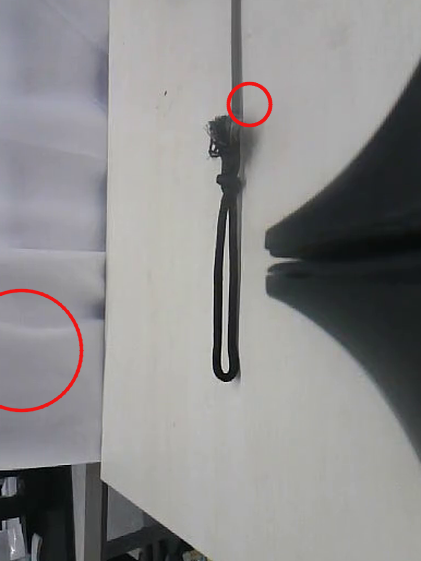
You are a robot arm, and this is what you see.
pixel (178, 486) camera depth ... 52 centimetres
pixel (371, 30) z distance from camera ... 34 centimetres
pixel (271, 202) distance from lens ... 42 centimetres
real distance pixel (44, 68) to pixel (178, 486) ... 51 centimetres
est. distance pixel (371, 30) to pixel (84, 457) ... 55 centimetres
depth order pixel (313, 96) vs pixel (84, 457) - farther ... pixel (84, 457)
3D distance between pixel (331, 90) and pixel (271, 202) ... 9 centimetres
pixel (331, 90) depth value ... 37 centimetres
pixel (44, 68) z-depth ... 66 centimetres
